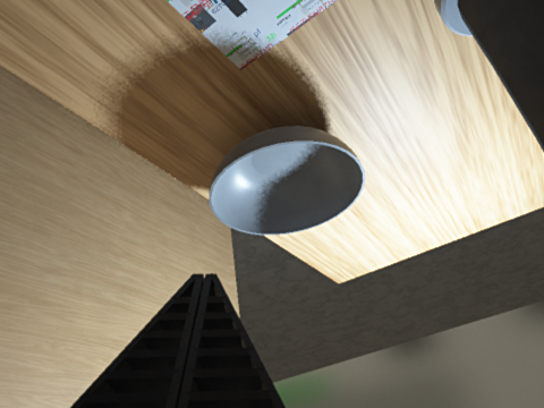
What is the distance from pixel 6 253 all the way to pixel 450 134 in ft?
1.971

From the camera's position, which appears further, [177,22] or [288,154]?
[288,154]

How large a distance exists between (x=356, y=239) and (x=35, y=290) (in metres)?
0.489

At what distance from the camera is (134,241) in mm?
804

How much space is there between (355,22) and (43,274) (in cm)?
53.3

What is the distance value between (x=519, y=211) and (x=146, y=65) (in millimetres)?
656

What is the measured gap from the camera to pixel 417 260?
8.761ft

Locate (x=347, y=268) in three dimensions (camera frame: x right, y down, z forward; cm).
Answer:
(14.6, 12.3, 82.3)

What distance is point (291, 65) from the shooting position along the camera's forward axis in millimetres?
411

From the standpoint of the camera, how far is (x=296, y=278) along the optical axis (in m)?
2.628

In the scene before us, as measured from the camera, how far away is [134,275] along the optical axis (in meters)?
0.769

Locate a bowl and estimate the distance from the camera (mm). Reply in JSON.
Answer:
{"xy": [286, 181], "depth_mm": 555}

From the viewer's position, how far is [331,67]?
41.9 cm

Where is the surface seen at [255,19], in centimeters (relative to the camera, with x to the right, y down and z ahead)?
(-1.3, -15.7, 36.6)

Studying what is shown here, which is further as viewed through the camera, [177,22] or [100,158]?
[100,158]

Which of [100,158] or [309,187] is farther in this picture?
[100,158]

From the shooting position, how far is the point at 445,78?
451 millimetres

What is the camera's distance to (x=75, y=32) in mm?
356
